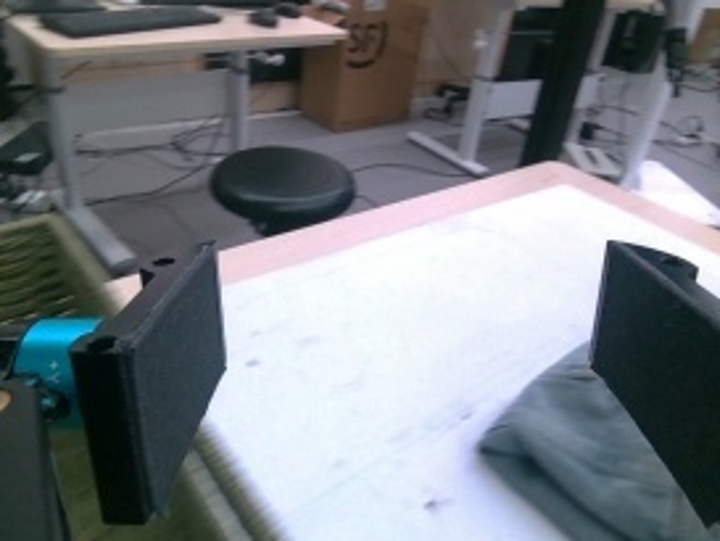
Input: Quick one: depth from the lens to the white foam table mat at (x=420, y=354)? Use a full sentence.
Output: The z-distance from the camera to the white foam table mat at (x=420, y=354) is 1.4 ft.
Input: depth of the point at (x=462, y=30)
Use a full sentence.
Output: Relative to the camera, the point at (x=462, y=30) sits at a depth of 9.8 ft.
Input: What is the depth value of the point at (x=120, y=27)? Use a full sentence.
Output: The range from the camera to the point at (x=120, y=27) is 4.2 ft.
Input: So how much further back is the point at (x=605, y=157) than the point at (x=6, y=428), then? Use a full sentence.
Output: Behind the point at (x=6, y=428), at a greater camera distance, sits the point at (x=605, y=157), by 7.8 ft.
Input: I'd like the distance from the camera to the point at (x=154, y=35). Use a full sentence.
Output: Relative to the camera, the point at (x=154, y=35) sits at a depth of 4.3 ft.
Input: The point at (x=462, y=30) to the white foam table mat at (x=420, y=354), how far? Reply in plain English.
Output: Straight-line distance, the point at (x=462, y=30) to the white foam table mat at (x=420, y=354): 9.6 ft.
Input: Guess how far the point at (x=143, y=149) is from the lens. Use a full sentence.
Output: The camera is separated from the point at (x=143, y=149) by 7.6 ft.
